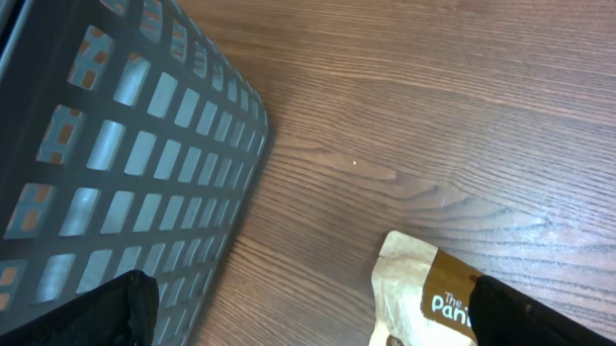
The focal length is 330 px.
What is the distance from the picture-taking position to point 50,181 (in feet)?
0.47

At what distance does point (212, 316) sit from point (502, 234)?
309mm

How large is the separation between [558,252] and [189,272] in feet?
1.03

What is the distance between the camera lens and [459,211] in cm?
29.8

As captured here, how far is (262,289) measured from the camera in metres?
0.35

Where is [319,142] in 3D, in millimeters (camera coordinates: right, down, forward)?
(12, -33, 356)

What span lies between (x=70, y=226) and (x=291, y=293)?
22.8 cm

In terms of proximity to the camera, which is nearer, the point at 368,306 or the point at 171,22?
the point at 171,22

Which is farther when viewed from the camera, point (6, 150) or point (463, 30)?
point (463, 30)

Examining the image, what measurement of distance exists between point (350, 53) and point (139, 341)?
0.34 m

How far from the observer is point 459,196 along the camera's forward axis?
0.30m

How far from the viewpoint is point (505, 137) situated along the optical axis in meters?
0.29

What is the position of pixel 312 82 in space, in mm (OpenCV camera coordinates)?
(5, -102, 370)

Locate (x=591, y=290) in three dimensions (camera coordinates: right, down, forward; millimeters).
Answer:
(225, 94, 256)

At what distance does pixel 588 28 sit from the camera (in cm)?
28.4

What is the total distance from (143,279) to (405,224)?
261mm

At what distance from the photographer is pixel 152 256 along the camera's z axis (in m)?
0.23

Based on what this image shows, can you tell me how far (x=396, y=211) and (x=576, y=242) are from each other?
14.6cm

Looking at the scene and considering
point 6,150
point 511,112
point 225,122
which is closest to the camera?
point 6,150

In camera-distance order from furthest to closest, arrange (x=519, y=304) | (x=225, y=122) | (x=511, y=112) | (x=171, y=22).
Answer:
(x=511, y=112) > (x=225, y=122) > (x=171, y=22) > (x=519, y=304)

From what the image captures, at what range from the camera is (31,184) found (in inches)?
5.41

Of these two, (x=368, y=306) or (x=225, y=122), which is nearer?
(x=225, y=122)

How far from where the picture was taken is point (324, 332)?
323 millimetres
